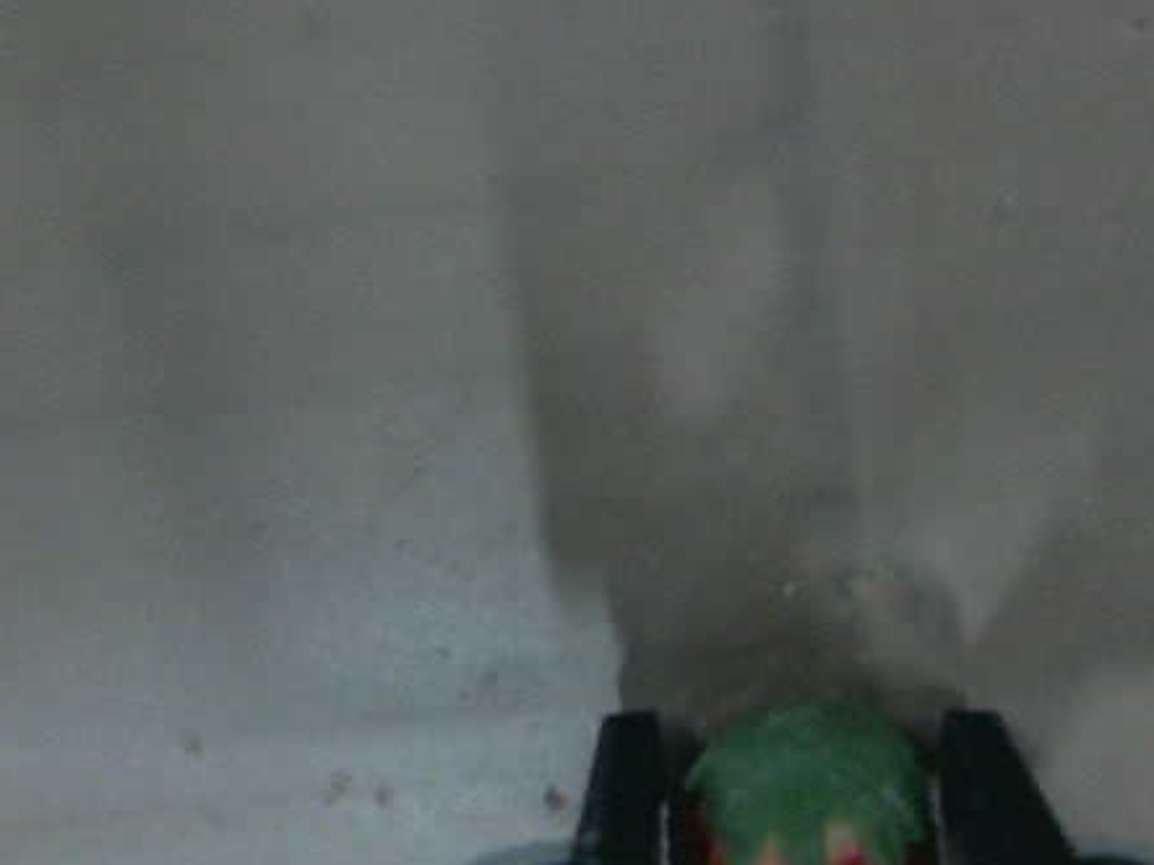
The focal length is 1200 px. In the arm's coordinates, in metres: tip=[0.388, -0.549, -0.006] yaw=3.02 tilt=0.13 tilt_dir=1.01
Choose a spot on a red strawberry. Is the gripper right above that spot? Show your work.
Red strawberry: at (801, 819)
Where the gripper would land: (803, 796)
Gap right in the image ≈ -0.001 m
Gap up in the image ≈ 0.014 m
Image right, in the arm's axes = (cos(yaw), sin(yaw)) = (cos(3.02), sin(3.02)) = (-0.993, 0.121)
Image up, in the arm's axes = (-sin(yaw), cos(yaw)) = (-0.121, -0.993)
Move = gap right * image right + gap up * image up = -0.001 * (-0.993, 0.121) + 0.014 * (-0.121, -0.993) = (-0.001, -0.014) m
Goal = tip + move = (0.388, -0.549) + (-0.001, -0.014) = (0.387, -0.563) m
Distance to move = sqrt((-0.001)^2 + (-0.014)^2) = 0.014 m
Lined up (within 0.02 m)? 0.014 < 0.02, so yes
